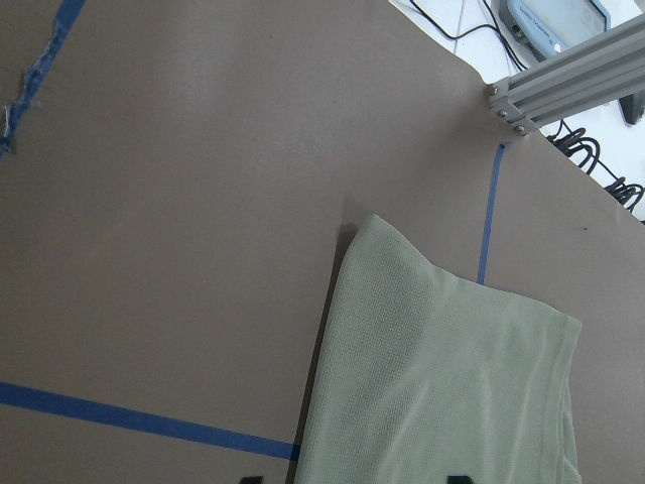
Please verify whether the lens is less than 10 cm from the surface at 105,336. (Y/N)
N

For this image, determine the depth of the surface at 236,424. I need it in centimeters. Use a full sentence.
The surface at 236,424 has a depth from the camera of 30.0 cm.

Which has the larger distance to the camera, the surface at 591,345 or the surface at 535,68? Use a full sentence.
Between the surface at 591,345 and the surface at 535,68, the object deeper in the scene is the surface at 591,345.

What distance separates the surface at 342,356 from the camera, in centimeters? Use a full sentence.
From where the picture was taken, the surface at 342,356 is about 35.1 cm away.

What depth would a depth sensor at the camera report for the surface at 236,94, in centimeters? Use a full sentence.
Relative to the camera, the surface at 236,94 sits at a depth of 33.6 cm.

